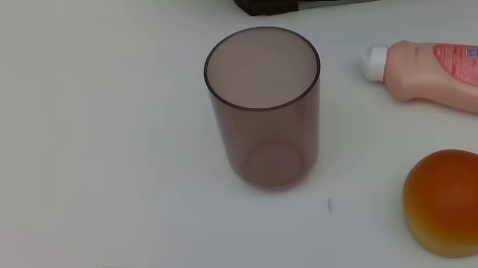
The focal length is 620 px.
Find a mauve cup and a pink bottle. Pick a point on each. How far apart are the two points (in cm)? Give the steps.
Mauve cup: pixel (261, 72), depth ≈ 39.0 cm
Pink bottle: pixel (467, 77), depth ≈ 44.8 cm
Difference in the image plane ≈ 14.3 cm
Depth difference = 44.8 − 39.0 = 5.8 cm
Total distance = √(difference in the image plane² + depth difference²) = √(14.3² + 5.8²) = 15.4 cm
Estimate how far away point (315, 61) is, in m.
0.368
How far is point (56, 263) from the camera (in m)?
0.396
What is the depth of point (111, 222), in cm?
41.4
